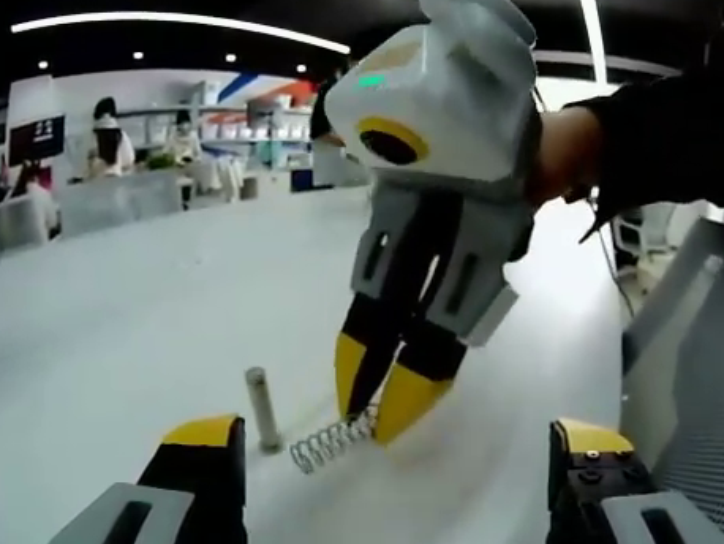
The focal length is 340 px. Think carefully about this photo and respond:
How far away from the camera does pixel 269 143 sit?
4.382 m

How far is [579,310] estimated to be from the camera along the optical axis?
1.173 ft

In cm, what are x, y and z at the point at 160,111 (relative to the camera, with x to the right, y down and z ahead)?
(-292.8, -219.9, 371.7)

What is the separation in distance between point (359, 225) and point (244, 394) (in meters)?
0.611

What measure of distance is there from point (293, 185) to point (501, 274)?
3.634 m

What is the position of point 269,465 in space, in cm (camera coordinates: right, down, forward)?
(-5.9, 11.4, 17.1)

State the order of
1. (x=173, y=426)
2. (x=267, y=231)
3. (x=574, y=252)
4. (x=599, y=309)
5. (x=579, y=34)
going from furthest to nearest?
1. (x=579, y=34)
2. (x=267, y=231)
3. (x=574, y=252)
4. (x=599, y=309)
5. (x=173, y=426)

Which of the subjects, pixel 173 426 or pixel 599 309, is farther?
pixel 599 309

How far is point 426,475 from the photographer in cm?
16.5

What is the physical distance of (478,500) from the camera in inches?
5.68

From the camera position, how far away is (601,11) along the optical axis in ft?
6.440

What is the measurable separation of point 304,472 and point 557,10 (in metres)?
4.214

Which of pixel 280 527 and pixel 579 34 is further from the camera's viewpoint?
pixel 579 34

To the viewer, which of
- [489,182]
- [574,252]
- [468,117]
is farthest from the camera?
[574,252]

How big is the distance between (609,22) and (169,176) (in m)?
4.163

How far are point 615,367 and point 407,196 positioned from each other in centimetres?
26.3

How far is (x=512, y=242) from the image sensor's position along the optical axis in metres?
0.126

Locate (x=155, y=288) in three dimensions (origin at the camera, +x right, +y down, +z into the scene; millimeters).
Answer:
(-297, 24, 414)

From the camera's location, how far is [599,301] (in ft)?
1.240

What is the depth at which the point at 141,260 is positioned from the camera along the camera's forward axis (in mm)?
534

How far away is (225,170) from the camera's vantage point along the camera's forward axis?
2659mm

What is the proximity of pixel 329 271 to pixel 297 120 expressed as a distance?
5.061 m

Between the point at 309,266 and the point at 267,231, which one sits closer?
the point at 309,266
